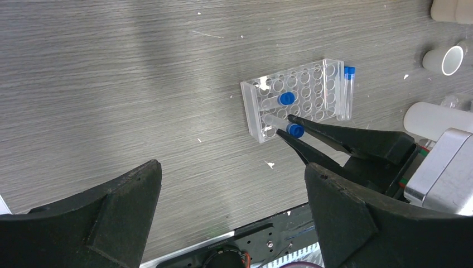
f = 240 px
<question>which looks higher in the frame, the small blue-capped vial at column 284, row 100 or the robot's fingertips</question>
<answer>the small blue-capped vial at column 284, row 100</answer>
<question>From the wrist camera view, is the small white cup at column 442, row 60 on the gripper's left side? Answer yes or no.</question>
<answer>no</answer>
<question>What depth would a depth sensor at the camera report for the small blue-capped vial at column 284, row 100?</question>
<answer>30.8 cm</answer>
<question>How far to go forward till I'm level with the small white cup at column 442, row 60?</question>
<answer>24.8 cm</answer>
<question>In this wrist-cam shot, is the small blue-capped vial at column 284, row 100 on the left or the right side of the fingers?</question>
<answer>right</answer>
